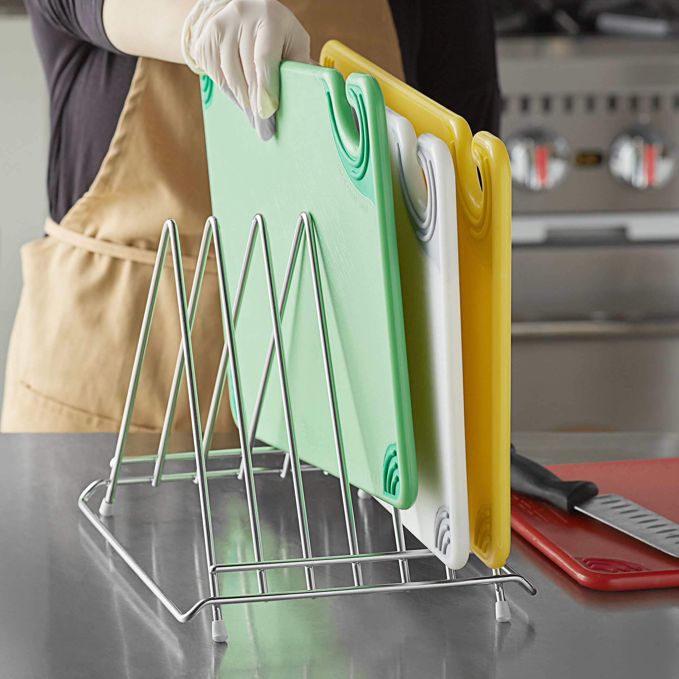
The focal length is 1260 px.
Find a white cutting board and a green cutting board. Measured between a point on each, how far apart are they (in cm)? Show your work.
White cutting board: pixel (433, 336), depth ~ 84.3 cm
Green cutting board: pixel (347, 272), depth ~ 91.9 cm
Offset in the image plane ~ 7.4 cm
Depth offset = 91.9 - 84.3 = 7.6 cm
Straight-line distance = sqrt(offset in the image plane**2 + depth offset**2) = sqrt(7.4**2 + 7.6**2) = 10.6 cm
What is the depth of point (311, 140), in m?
0.940
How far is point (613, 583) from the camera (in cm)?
95.3
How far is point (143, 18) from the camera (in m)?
1.252
